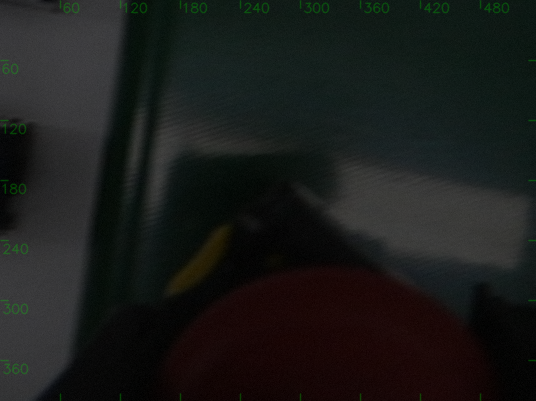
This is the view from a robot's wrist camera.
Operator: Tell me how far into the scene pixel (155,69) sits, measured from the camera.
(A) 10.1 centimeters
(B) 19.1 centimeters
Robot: B
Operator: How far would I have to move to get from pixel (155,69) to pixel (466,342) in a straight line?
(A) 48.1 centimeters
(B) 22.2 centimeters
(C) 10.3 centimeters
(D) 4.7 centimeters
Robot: C
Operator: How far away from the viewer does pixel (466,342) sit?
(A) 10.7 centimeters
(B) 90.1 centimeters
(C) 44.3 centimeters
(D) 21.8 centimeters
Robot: A
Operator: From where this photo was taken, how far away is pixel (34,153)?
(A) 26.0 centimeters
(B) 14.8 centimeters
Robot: A
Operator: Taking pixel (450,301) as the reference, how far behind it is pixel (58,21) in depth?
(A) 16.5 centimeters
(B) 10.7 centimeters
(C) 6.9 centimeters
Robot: C
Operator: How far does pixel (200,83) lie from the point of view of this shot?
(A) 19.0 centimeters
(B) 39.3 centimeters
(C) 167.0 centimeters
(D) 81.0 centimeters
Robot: A
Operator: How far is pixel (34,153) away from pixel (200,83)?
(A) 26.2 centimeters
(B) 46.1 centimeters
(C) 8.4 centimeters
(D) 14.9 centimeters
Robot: C
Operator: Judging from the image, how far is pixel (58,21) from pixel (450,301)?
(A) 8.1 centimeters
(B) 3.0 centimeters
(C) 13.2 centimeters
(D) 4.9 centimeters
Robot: C
